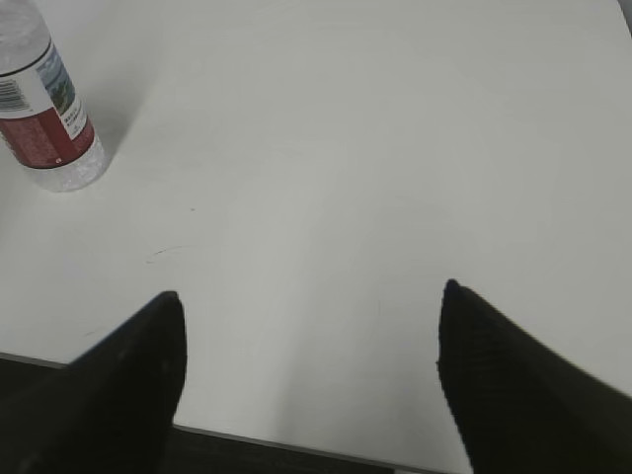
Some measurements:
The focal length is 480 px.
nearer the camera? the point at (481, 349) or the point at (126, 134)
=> the point at (481, 349)
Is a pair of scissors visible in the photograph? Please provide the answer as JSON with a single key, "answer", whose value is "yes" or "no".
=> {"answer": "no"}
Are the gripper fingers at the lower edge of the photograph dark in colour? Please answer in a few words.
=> Yes, they are dark.
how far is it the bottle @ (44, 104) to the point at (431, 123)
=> 33.0 centimetres
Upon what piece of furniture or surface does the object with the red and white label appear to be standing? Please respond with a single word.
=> Table
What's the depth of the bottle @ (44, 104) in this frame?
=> 34.5 centimetres
